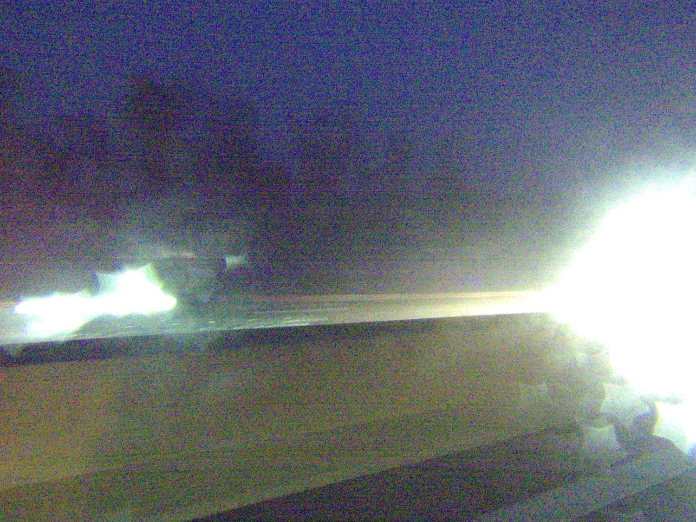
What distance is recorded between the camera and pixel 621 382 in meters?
5.07

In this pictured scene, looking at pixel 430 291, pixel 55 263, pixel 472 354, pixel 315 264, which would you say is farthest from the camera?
pixel 55 263

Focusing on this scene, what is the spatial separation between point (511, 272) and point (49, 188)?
130ft

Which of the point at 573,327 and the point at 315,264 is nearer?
the point at 573,327

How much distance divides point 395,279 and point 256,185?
71.3 ft

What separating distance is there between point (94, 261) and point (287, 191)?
20108 millimetres

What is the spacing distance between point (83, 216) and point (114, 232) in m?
3.82

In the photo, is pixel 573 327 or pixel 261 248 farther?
pixel 261 248

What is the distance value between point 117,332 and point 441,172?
66835 mm

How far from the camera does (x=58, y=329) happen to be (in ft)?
13.8

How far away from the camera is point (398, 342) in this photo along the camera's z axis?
3776mm

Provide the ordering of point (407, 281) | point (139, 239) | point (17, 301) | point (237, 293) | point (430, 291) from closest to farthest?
1. point (237, 293)
2. point (17, 301)
3. point (430, 291)
4. point (139, 239)
5. point (407, 281)

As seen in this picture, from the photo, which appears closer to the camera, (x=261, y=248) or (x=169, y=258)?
(x=169, y=258)

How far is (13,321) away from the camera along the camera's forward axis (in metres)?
17.3

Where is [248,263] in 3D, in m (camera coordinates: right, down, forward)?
(-10.76, 0.22, 49.45)

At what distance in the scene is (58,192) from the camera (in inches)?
1471

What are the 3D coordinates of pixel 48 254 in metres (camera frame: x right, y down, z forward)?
(-25.18, -0.53, 38.50)

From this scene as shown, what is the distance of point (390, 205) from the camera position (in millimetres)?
69604

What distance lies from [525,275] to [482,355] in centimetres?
3866

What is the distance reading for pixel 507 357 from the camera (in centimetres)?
439

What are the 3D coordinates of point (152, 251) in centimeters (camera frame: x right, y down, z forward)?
(-1838, -84, 4309)

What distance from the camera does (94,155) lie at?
72124 millimetres

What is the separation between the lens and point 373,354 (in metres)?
3.63
